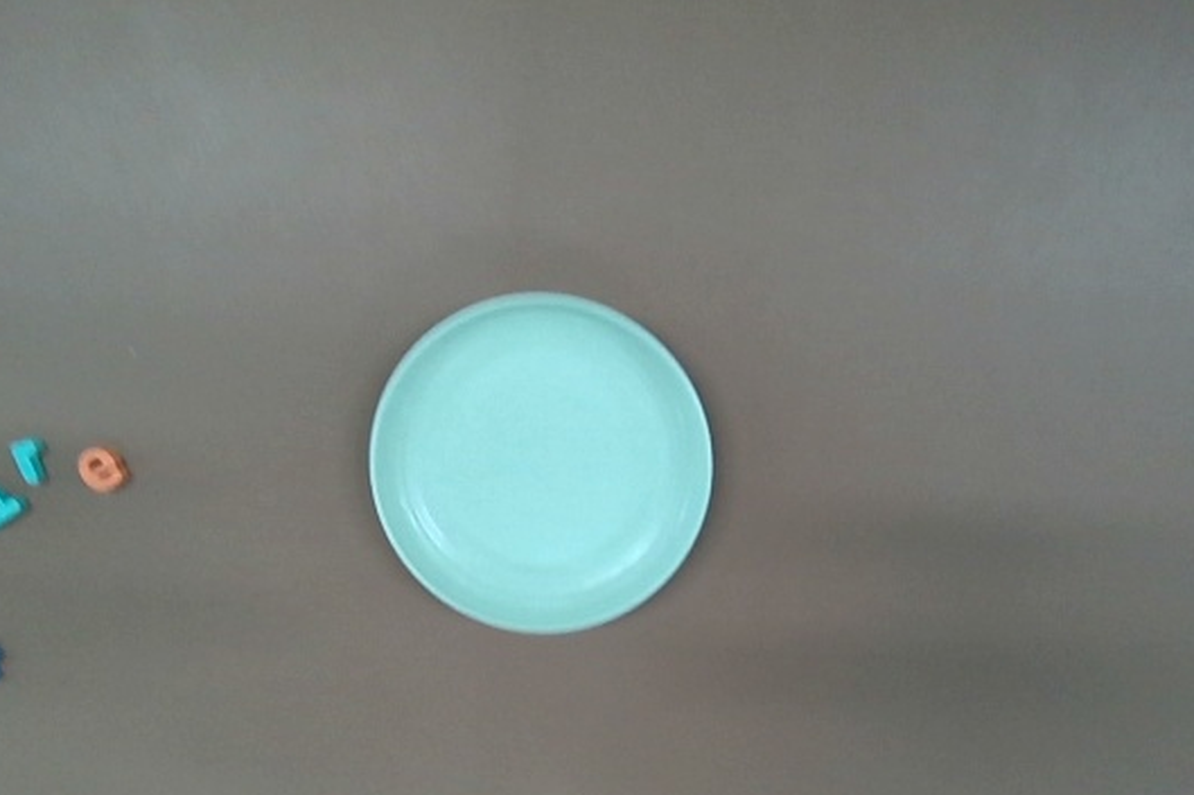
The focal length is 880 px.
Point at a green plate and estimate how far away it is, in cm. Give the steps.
Pixel: (538, 432)
Edge pixels: (371, 462), (712, 462)
Apparent size = 712 - 371 = 341 px
Actual size ≈ 19.9 cm
Distance from the camera = focal length * actual size / apparent size = 880 * 19.9 / 341 = 51.4 cm
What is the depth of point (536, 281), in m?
0.503
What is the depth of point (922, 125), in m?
0.474
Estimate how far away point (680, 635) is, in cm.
55.6
